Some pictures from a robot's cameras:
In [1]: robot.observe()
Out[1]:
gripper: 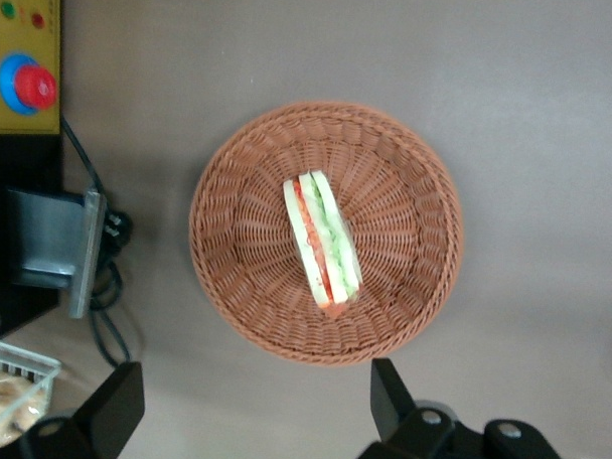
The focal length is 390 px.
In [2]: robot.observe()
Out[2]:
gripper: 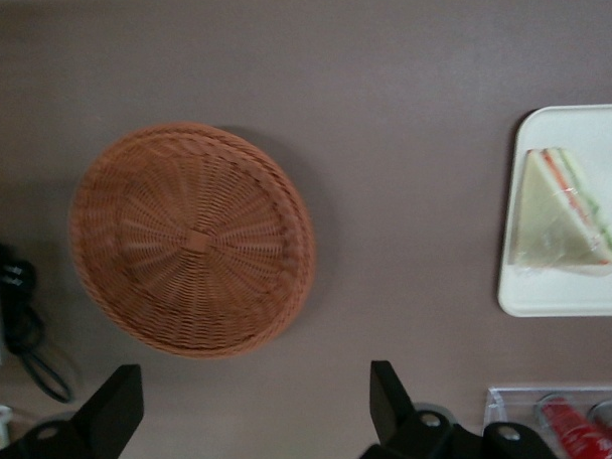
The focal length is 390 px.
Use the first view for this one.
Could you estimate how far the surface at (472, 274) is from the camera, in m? 0.462 m
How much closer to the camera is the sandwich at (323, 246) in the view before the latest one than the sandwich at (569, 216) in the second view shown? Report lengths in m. 0.098 m
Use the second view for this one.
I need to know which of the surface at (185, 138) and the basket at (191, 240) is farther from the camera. the basket at (191, 240)
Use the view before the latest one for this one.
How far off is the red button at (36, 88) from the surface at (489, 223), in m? 0.505 m
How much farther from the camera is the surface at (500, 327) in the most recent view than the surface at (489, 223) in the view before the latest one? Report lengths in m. 0.084 m
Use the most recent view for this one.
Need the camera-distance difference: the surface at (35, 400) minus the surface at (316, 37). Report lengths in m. 0.166 m
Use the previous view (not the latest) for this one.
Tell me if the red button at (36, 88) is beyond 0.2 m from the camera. yes
